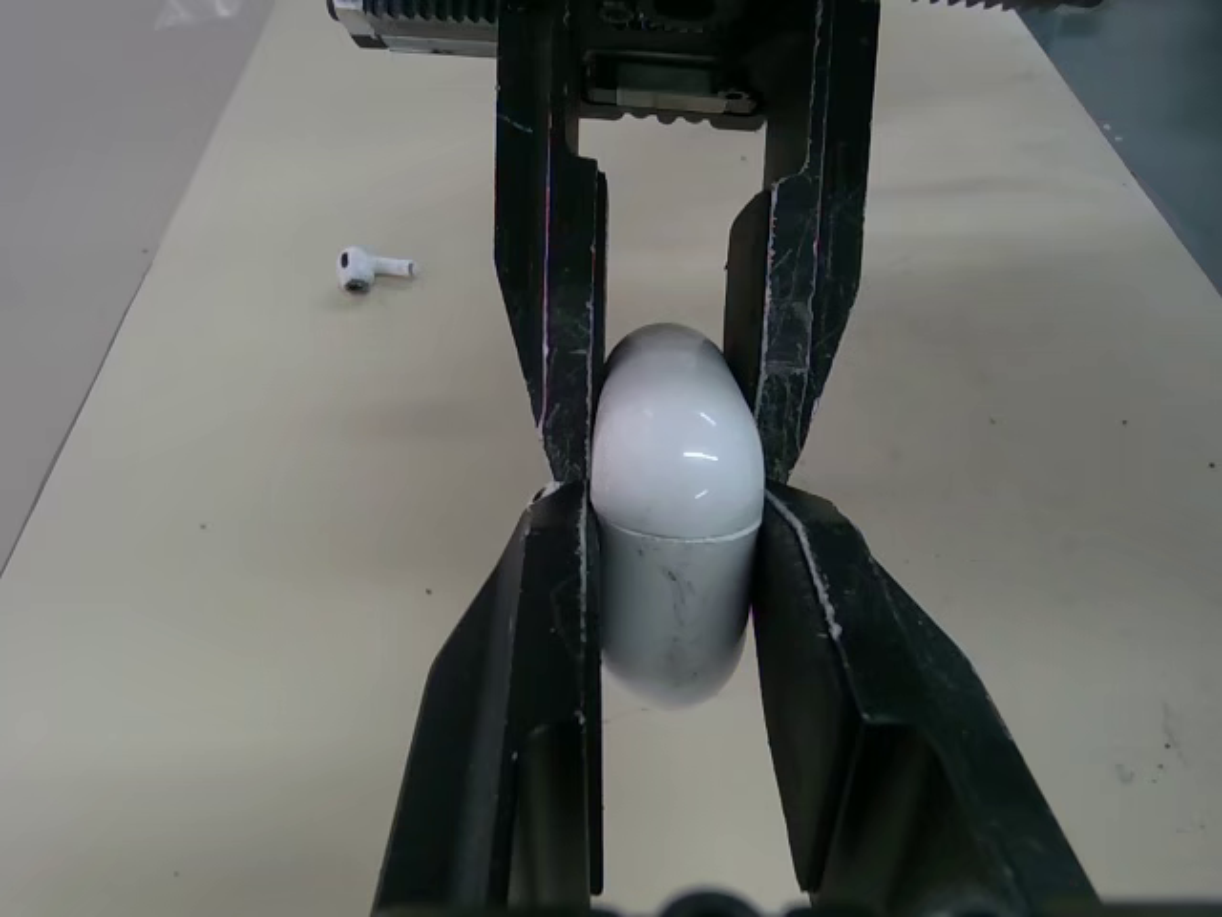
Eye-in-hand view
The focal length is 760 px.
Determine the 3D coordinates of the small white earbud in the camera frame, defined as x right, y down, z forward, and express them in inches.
(-3.5, -2.9, 11.0)
